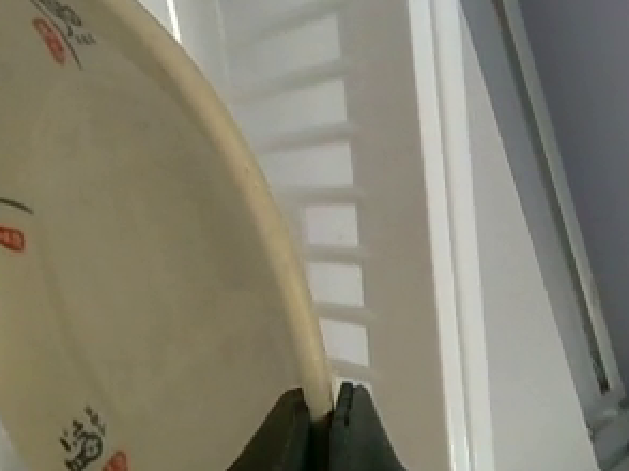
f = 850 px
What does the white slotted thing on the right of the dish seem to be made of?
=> White plastic
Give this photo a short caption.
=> Gripper holding a cream dish's rim
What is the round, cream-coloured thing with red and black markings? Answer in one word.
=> Bowl
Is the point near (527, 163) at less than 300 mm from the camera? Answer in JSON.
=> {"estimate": false}
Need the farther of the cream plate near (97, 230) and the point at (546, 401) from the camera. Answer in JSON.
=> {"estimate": "point at (546, 401)"}
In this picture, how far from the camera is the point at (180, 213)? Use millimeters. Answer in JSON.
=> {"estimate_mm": 173}
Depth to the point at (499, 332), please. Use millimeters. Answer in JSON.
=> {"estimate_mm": 442}
